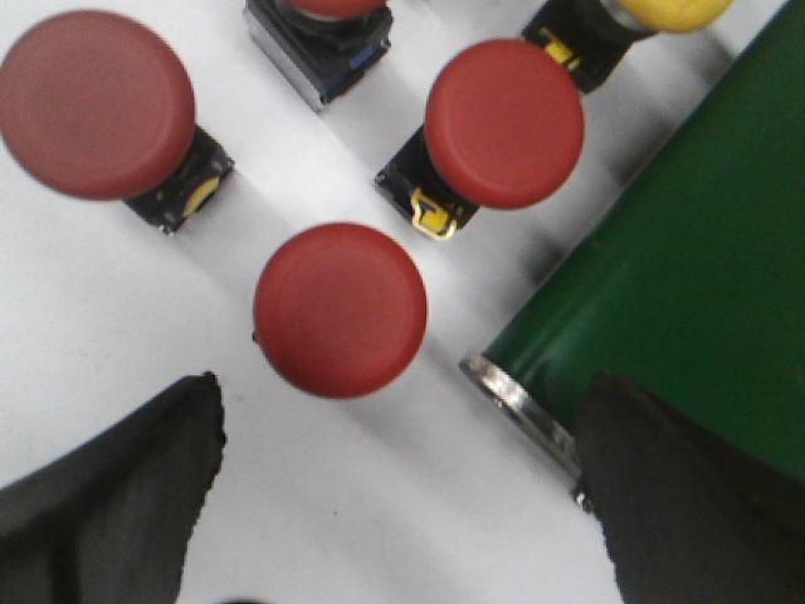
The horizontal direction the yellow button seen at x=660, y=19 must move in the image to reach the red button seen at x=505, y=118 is left.
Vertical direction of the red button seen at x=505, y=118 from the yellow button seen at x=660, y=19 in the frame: down
